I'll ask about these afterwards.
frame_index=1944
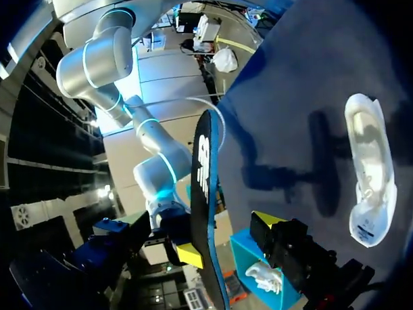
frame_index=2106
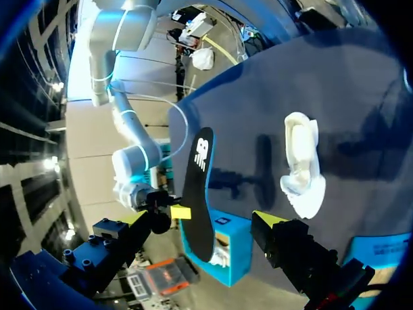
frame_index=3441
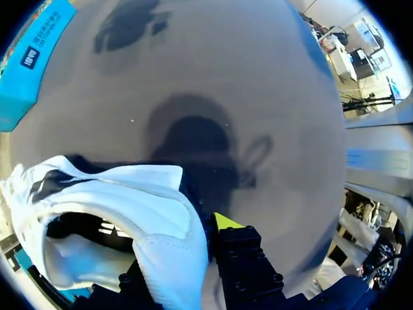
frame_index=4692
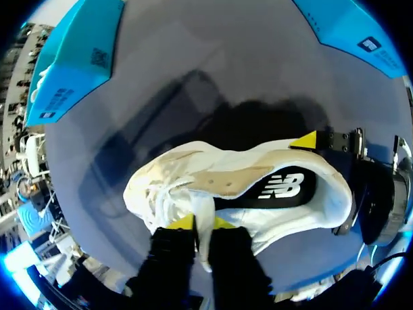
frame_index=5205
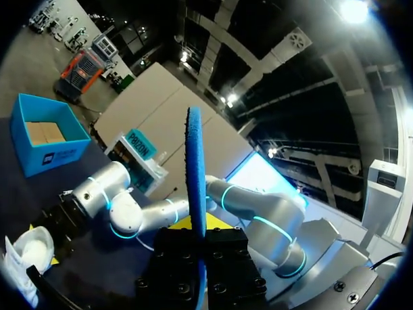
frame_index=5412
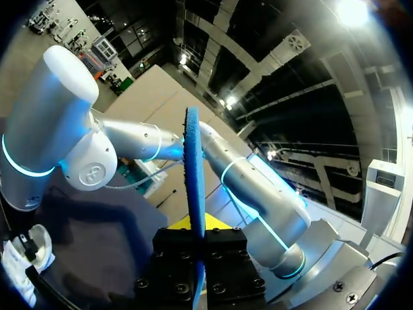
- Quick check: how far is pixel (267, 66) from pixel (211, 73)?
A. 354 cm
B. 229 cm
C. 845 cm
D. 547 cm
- A
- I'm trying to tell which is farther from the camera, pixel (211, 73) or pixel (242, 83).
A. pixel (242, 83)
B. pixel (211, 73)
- B
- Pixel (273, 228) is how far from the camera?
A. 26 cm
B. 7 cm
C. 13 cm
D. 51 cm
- A
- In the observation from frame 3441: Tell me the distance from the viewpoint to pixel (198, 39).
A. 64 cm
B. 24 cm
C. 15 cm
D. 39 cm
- C
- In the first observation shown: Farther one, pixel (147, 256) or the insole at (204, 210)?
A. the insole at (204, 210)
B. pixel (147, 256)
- B
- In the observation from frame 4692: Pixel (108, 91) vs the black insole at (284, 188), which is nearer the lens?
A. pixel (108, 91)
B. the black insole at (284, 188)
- B
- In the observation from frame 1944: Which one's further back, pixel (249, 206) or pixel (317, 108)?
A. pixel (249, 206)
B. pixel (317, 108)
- A
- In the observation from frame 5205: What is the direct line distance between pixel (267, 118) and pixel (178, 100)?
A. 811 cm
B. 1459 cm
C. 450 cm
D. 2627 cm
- C
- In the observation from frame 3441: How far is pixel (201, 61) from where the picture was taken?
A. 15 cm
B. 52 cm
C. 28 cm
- A
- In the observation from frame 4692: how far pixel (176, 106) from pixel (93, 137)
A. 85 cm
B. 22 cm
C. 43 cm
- B
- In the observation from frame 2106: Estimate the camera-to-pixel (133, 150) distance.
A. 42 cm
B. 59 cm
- A
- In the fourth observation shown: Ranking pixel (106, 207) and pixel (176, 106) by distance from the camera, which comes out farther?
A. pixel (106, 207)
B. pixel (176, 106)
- A
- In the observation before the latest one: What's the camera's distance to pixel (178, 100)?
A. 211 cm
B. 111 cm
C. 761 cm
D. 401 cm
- A
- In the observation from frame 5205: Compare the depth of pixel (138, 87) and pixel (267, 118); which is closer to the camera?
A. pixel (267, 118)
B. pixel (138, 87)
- B
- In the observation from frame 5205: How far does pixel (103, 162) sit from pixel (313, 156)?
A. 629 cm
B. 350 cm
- A
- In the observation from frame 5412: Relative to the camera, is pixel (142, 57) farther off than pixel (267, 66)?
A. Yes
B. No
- A
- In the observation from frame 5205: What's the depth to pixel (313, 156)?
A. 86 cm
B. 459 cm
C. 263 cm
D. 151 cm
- B
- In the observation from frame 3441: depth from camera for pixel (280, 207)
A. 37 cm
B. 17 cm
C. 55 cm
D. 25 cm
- B
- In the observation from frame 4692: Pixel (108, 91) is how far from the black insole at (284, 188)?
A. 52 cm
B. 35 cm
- B
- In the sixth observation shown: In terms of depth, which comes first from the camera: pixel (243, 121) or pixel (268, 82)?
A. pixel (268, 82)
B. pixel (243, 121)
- A
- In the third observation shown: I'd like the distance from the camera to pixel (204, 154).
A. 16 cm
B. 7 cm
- A
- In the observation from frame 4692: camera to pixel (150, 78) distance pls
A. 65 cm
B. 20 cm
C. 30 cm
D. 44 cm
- B
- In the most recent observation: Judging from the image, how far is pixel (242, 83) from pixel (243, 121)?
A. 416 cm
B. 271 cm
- B
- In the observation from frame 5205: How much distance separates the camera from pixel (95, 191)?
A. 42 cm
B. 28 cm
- B
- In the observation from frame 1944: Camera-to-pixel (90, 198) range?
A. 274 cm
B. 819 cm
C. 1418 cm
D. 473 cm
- D
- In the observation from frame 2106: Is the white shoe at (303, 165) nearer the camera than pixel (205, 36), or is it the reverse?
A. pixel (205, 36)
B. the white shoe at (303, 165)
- B
